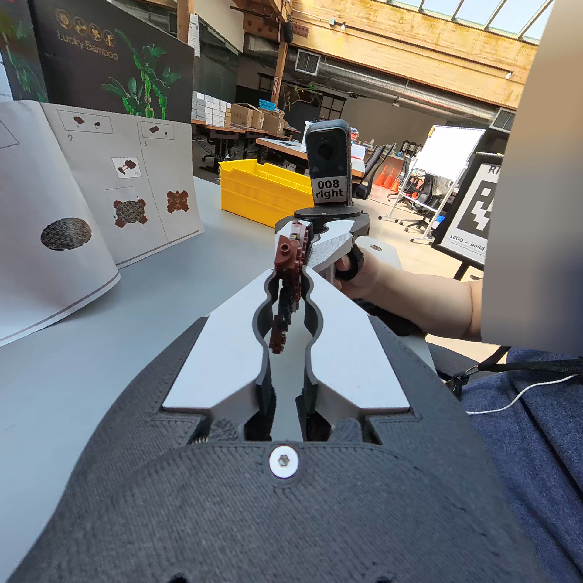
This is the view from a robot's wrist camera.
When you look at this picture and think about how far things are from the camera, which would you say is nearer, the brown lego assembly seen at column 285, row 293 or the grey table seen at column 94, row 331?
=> The brown lego assembly
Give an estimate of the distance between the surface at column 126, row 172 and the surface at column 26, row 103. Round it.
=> 10 cm
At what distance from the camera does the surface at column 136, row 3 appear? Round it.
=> 401 cm
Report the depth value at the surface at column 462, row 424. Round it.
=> 6 cm
